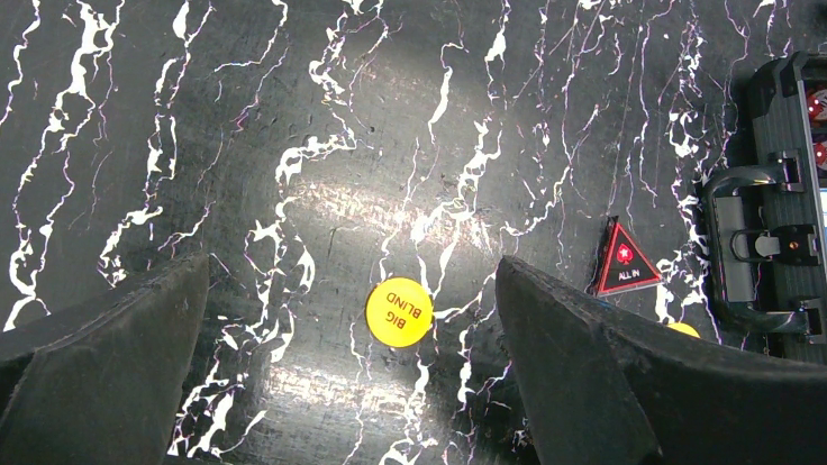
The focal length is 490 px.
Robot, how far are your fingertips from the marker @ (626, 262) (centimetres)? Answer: 32.5
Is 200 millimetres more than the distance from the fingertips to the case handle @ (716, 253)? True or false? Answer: false
